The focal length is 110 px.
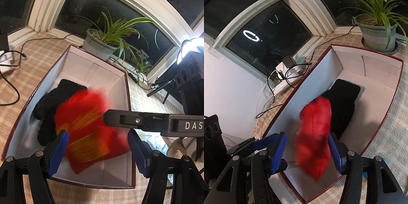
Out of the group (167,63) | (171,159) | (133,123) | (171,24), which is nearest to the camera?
(171,159)

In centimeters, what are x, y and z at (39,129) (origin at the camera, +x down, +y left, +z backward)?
(5.7, 13.0, -20.3)

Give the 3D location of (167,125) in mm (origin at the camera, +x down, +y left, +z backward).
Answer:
(17, -49, -72)

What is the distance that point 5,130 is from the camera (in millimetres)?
157

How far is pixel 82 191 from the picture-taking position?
0.170 metres

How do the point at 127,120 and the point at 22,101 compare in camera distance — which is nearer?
the point at 127,120

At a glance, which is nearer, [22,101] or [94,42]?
[22,101]

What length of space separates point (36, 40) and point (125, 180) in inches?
21.88

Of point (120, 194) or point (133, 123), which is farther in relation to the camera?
point (120, 194)

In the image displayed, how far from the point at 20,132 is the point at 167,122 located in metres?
0.177

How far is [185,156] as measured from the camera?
2.58 inches

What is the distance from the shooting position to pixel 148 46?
51.7 centimetres

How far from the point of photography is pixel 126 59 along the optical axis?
60.1cm

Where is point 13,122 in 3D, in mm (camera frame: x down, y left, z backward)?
(43, 186, -177)

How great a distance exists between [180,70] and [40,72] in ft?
1.130

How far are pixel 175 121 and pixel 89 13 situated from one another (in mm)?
573

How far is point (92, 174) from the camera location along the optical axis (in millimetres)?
203

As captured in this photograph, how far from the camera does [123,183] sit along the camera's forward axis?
0.146 m

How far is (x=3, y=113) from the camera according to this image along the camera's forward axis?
0.170 meters

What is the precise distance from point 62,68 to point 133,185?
1.162 feet

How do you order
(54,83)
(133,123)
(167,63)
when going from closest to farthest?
(133,123), (54,83), (167,63)

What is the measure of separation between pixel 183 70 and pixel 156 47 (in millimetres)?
501

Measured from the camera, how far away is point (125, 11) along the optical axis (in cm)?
38.7
